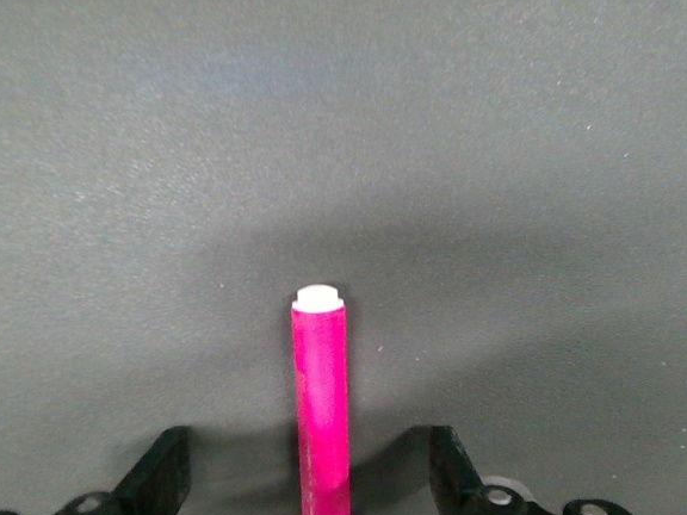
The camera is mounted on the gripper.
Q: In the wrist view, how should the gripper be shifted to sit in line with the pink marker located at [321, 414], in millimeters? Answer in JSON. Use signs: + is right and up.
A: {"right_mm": 5, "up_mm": 26}
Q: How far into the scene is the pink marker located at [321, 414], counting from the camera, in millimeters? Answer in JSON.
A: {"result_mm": 139}
